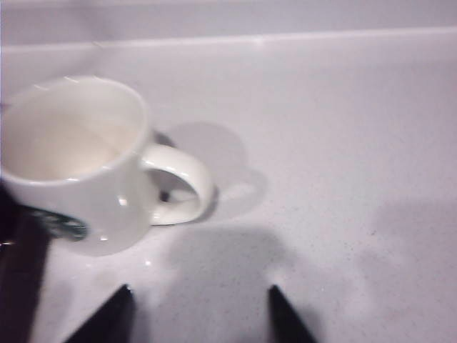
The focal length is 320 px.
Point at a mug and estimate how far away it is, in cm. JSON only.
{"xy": [80, 149], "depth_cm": 21.9}
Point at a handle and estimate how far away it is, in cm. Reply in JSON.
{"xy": [161, 157], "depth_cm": 18.5}
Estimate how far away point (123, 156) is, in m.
0.169
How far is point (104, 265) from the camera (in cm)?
22.2
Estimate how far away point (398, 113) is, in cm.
33.7
